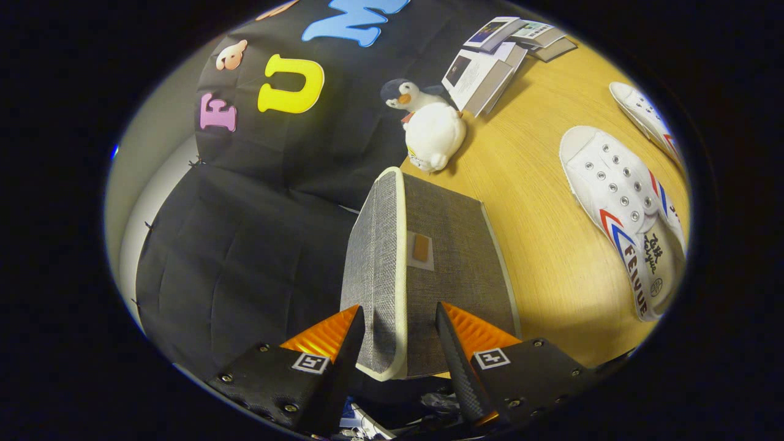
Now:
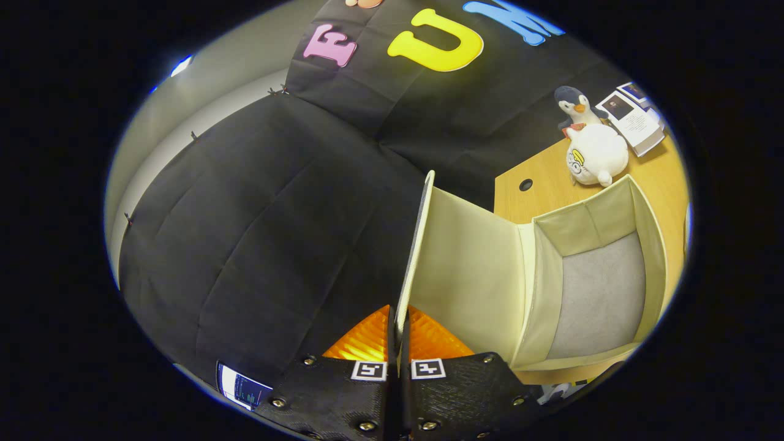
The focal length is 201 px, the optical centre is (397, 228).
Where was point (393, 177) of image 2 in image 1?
[306, 213]
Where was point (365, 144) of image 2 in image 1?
[276, 194]
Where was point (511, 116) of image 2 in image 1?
[374, 127]
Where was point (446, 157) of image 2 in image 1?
[342, 182]
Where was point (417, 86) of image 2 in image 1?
[291, 130]
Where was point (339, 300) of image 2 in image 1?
[298, 323]
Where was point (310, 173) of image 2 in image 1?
[242, 233]
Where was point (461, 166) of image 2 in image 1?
[358, 185]
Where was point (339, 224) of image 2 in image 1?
[276, 266]
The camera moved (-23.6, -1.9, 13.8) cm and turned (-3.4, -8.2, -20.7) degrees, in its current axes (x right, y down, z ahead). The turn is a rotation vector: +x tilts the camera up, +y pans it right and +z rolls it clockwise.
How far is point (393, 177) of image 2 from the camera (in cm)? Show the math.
In image 1: (306, 213)
Lens distortion: too large to triangulate
Depth ≈ 83.7 cm
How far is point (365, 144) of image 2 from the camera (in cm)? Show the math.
In image 1: (276, 194)
Lens distortion: too large to triangulate
Depth ≈ 81.2 cm
